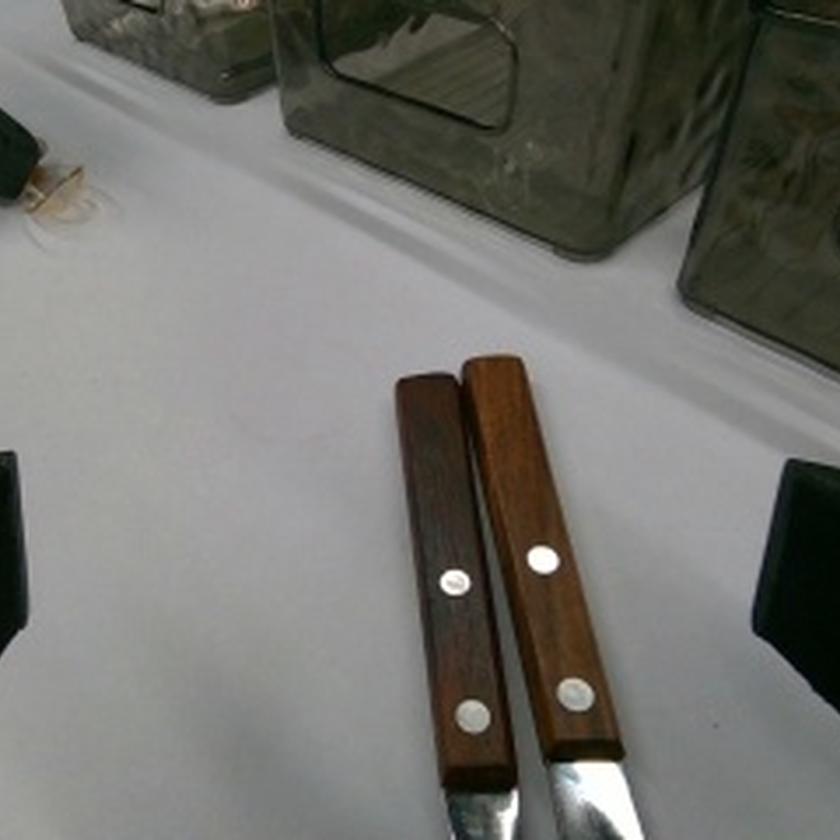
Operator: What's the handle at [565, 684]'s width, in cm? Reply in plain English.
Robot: The real width of the handle at [565, 684] is roughly 1.4 centimeters.
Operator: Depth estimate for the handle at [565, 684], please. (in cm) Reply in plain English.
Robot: The camera's distance to the handle at [565, 684] comes out to 13.1 centimeters.
